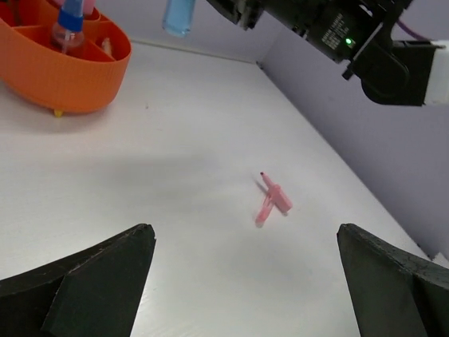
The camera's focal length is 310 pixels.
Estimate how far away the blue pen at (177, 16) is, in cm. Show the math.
True span ≈ 2.6 cm
Edge pixels: (164, 14), (191, 19)
Apparent span = √((191 - 164)² + (19 - 14)²) = 27 px
Distance from the camera = focal length · true span / apparent span = 310 · 2.6 / 27 = 29.9 cm
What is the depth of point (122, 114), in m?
0.468
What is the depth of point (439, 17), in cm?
65.5
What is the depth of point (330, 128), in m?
0.864
